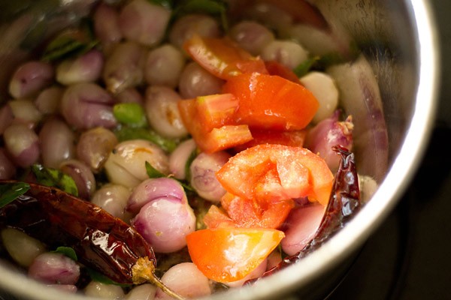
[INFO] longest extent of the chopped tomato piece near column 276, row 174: 4.2 cm
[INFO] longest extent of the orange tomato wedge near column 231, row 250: 3.3 cm
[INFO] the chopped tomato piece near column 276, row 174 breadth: 2.0 cm
